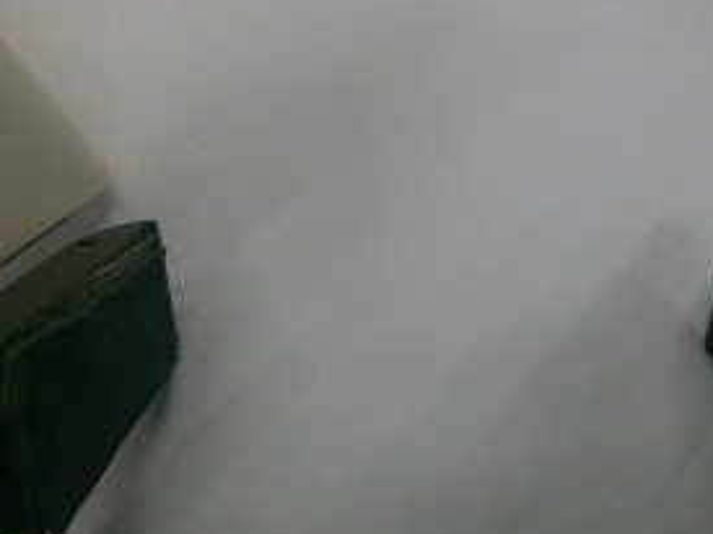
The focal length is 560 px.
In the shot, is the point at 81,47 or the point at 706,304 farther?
the point at 81,47

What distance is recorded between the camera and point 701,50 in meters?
0.123

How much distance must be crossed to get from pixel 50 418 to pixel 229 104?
76mm

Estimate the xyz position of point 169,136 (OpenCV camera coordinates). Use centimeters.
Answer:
(-3.7, -2.6, 11.6)

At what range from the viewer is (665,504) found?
0.283ft

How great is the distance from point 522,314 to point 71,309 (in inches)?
2.77

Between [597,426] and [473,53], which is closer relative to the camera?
[597,426]

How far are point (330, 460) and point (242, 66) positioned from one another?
8.3cm

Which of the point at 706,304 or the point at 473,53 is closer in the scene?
the point at 706,304

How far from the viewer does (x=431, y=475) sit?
0.294 feet

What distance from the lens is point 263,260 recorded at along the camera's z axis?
10.5 cm

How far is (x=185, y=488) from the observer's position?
0.296 feet

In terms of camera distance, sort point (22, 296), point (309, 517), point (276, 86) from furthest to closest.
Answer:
1. point (276, 86)
2. point (309, 517)
3. point (22, 296)

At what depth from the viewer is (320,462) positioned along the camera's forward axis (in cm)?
9.1

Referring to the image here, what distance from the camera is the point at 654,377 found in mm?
94

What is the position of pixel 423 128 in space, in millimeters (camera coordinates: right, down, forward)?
(14, -29, 116)

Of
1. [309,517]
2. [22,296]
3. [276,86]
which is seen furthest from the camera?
[276,86]

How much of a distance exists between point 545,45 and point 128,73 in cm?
9.2

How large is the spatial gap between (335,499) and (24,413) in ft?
0.156

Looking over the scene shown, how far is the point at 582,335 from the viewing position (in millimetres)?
98

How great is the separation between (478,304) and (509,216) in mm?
19

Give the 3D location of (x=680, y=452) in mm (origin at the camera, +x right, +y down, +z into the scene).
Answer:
(54, 31, 89)

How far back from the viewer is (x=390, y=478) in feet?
0.294
